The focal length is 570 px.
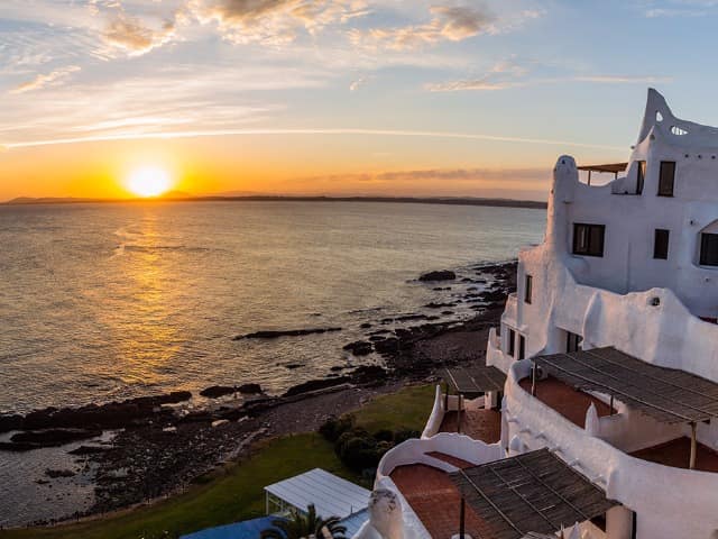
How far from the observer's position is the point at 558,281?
25969 mm

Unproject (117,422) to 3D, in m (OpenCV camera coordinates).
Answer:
(-19.92, 12.62, 46.59)

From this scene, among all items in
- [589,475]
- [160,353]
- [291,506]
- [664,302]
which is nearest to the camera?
[589,475]

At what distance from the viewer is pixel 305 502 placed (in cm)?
2491

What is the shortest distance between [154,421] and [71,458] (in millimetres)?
7178

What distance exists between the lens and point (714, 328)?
690 inches

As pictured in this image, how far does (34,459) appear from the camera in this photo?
40969 mm

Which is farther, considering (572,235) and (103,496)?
(103,496)

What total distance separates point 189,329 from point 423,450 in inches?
2333

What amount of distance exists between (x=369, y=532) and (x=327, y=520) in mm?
4586

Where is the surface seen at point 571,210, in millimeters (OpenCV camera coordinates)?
(9998, -2770, 26594)

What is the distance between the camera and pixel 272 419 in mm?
46875

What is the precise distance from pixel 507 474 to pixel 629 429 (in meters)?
5.02

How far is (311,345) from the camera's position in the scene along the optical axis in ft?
227

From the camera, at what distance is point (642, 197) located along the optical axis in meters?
24.8

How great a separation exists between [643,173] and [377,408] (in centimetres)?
2672

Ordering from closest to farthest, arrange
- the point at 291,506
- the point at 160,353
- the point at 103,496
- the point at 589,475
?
the point at 589,475, the point at 291,506, the point at 103,496, the point at 160,353

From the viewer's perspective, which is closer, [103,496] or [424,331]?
[103,496]

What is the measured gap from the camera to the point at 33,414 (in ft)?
155

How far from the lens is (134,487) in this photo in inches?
1442

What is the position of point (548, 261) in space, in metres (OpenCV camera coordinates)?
(8.94, -0.40, 26.75)

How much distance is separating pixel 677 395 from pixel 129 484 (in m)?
33.6

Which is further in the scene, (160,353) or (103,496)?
(160,353)
